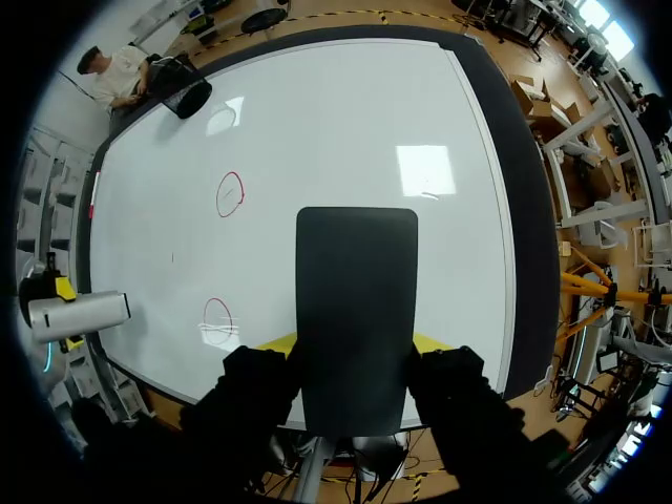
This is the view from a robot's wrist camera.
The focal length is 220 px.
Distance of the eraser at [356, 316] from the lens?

roughly 0.089 meters

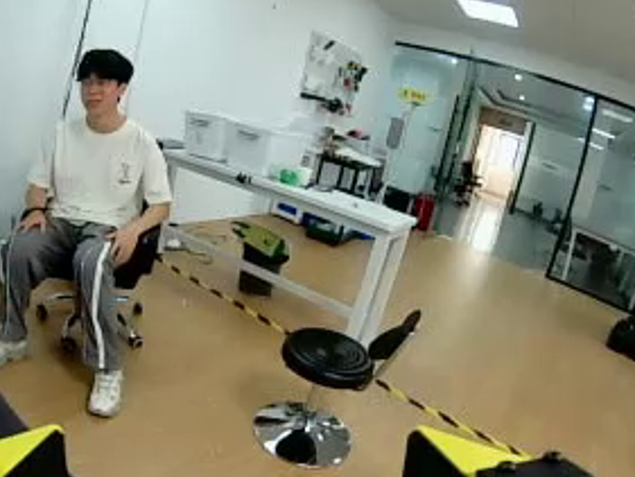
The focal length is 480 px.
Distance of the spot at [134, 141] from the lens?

roughly 1.688 meters

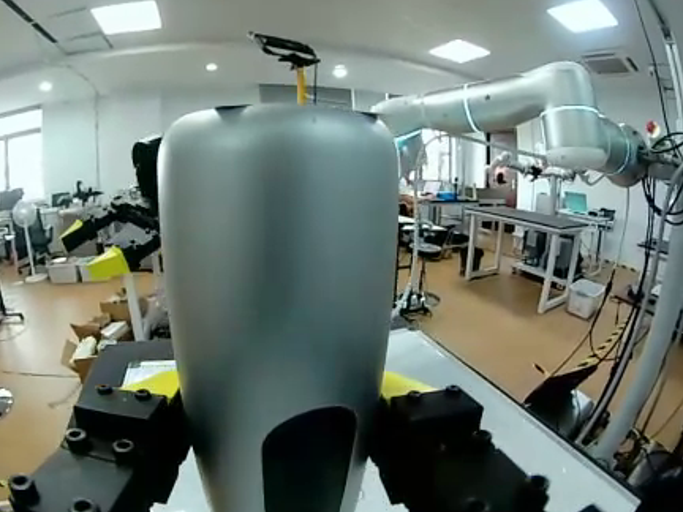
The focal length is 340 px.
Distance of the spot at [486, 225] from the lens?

roughly 6.012 meters

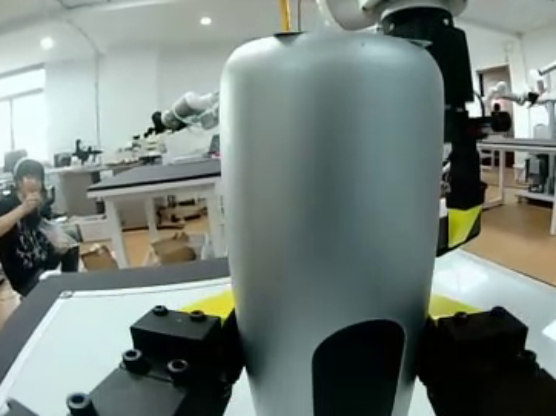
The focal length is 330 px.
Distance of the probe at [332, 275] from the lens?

roughly 0.069 meters

